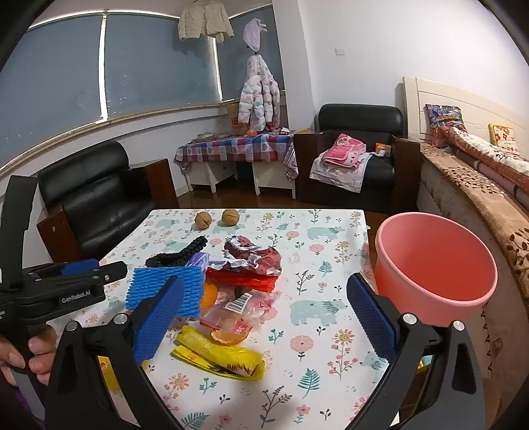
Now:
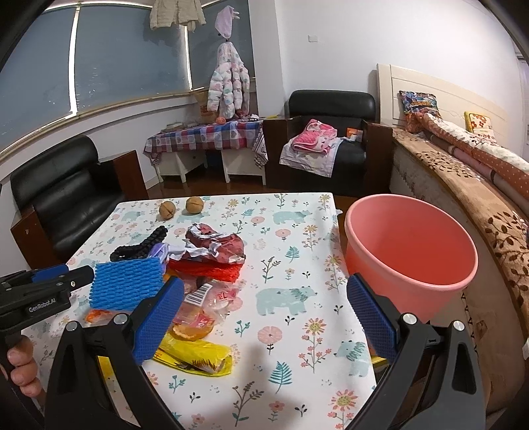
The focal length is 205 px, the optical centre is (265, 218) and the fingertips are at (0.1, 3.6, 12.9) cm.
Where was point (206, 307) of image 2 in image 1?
[246, 315]
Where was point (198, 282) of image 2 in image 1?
[236, 291]
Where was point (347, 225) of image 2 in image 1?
[378, 242]
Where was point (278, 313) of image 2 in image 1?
[310, 324]
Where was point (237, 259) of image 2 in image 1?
[274, 271]
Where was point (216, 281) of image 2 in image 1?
[255, 291]
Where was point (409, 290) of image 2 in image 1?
[431, 304]
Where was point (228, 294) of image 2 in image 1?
[264, 304]
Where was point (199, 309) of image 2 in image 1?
[239, 316]
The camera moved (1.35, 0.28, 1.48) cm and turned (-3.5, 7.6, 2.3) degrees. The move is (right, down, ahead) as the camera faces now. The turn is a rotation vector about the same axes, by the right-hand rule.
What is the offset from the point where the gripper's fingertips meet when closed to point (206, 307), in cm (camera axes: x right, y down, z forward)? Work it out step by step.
Match in image 1: (246, 315)
Lens distortion: too large to triangulate
Depth ≈ 16.0 cm
Right of the camera ≈ -5.1 cm
Down from the camera ≈ 7.8 cm
From the fingertips = (right, down, depth) - fingertips = (-5.1, 7.8, 16.0) - (0.1, 3.6, 12.9) = (-5.2, 4.2, 3.1) cm
Would closing now pinch that exact spot? no
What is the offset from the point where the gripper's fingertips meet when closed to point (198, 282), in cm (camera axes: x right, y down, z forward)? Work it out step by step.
Match in image 1: (236, 291)
Lens distortion: too large to triangulate
Depth ≈ 20.0 cm
Right of the camera ≈ -7.1 cm
Down from the camera ≈ 6.8 cm
From the fingertips = (right, down, depth) - fingertips = (-7.1, 6.8, 20.0) - (0.1, 3.6, 12.9) = (-7.2, 3.2, 7.1) cm
Would closing now pinch that exact spot? no
